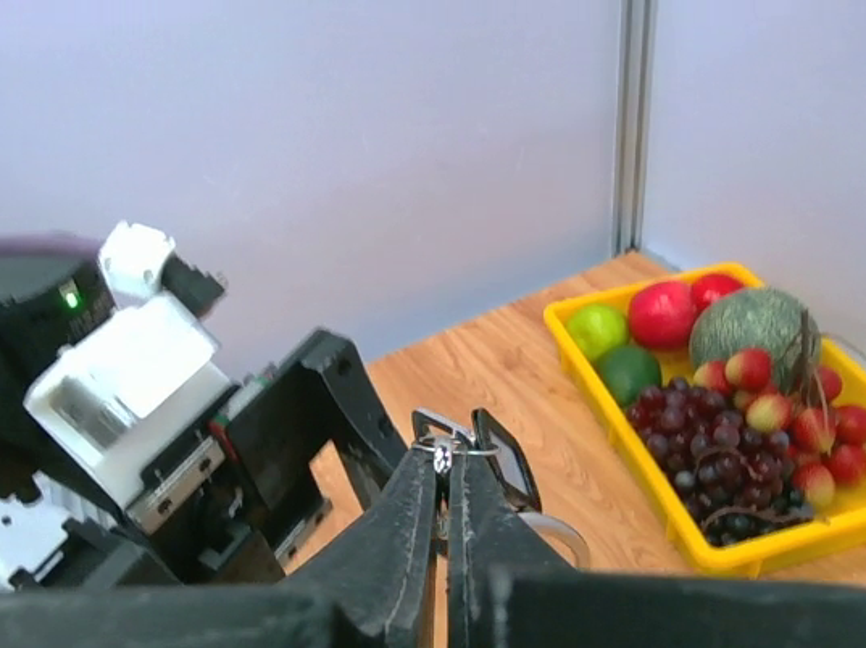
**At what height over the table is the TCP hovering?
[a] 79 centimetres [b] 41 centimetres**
b

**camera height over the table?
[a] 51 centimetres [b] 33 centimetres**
a

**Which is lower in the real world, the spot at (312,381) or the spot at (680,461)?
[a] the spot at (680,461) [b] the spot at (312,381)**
a

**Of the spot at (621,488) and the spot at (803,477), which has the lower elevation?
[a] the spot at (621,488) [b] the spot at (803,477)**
a

